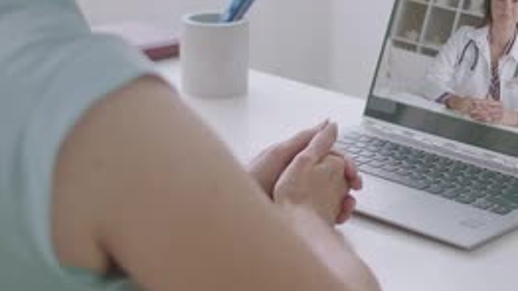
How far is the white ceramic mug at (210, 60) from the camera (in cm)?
157.6
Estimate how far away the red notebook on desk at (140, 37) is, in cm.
176.3
